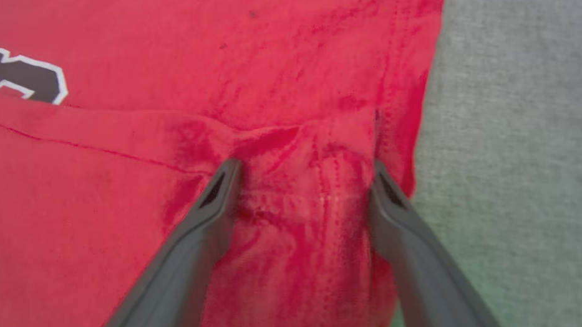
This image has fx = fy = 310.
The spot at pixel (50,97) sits 12.7 cm from the camera.
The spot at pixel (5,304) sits 10.6 cm from the camera.
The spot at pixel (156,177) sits 10.8 cm from the camera.
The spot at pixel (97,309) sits 10.1 cm from the camera.
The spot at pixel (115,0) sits 14.2 cm from the camera.
